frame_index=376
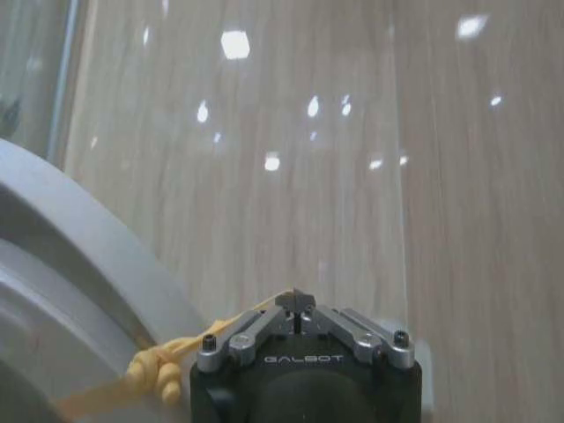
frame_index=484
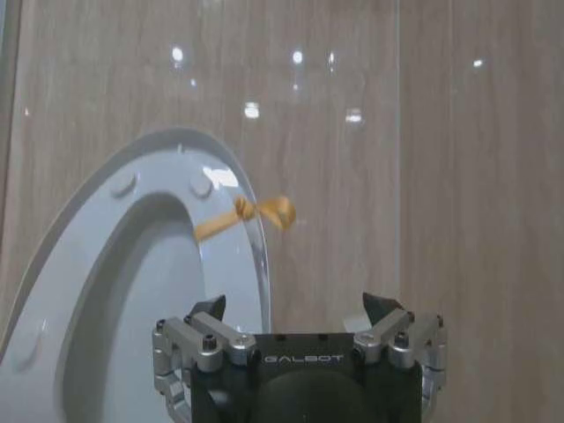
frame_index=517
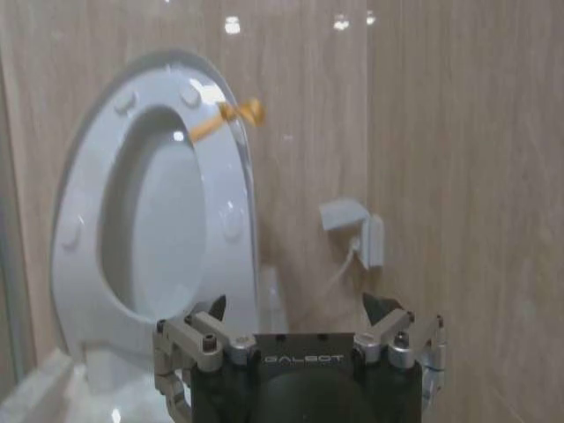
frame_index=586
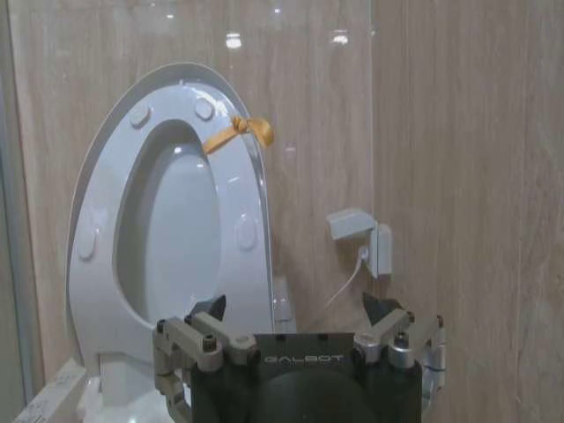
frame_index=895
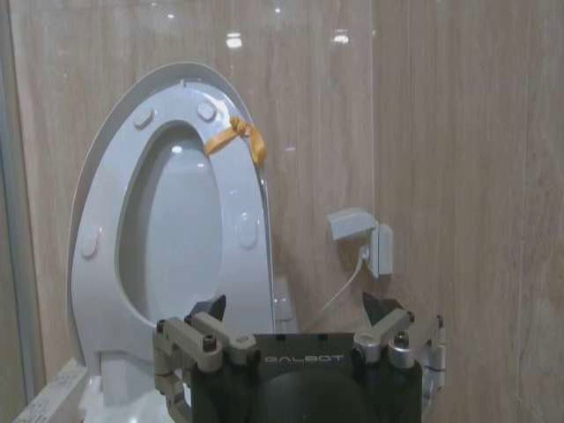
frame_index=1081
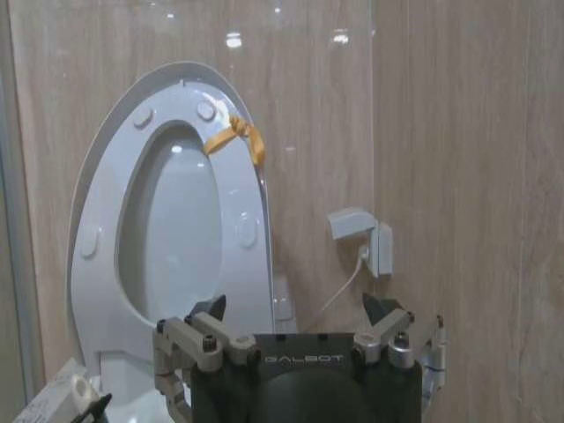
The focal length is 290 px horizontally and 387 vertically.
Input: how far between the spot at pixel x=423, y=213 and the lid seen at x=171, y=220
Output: 0.492 meters
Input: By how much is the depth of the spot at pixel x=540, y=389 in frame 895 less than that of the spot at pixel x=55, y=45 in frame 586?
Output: 0.545 meters
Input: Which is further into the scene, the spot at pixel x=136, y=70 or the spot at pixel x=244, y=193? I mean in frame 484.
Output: The spot at pixel x=136, y=70
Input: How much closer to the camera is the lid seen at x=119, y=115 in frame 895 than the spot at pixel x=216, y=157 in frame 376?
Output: 0.202 meters
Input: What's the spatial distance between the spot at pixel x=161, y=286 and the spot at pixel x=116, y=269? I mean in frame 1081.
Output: 0.085 meters
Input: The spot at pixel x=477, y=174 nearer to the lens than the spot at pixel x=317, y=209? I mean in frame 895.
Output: Yes
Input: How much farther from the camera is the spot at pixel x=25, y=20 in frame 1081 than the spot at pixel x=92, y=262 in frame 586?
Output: 0.311 meters
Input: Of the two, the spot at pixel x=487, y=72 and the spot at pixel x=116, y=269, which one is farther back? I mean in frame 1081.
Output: The spot at pixel x=116, y=269
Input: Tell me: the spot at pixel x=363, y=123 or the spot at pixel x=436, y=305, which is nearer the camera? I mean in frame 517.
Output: The spot at pixel x=436, y=305
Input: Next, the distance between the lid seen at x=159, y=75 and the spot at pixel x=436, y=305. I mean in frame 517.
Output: 0.589 meters
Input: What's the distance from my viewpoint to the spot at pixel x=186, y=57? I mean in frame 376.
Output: 0.858 meters
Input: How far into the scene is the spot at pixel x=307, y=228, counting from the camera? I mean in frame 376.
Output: 0.723 meters
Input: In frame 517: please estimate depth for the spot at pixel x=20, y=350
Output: 0.802 meters
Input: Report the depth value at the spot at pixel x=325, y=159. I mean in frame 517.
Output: 0.782 meters
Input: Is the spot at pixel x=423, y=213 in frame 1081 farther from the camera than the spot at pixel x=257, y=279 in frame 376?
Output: No
